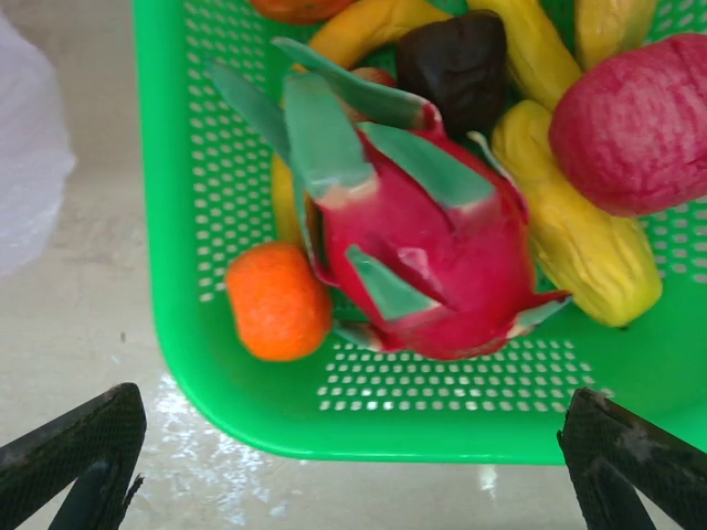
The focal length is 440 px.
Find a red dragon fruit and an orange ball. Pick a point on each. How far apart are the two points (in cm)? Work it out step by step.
Red dragon fruit: at (425, 226), depth: about 17.1 cm
Orange ball: at (281, 304), depth: about 19.1 cm
Difference in the image plane: about 6.8 cm
Depth difference = 19.1 - 17.1 = 2.0 cm
Total distance = sqrt(difference in the image plane^2 + depth difference^2) = sqrt(6.8^2 + 2.0^2) = 7.1 cm
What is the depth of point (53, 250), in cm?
30.0
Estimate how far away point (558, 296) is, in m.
0.17
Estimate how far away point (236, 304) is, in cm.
19.6
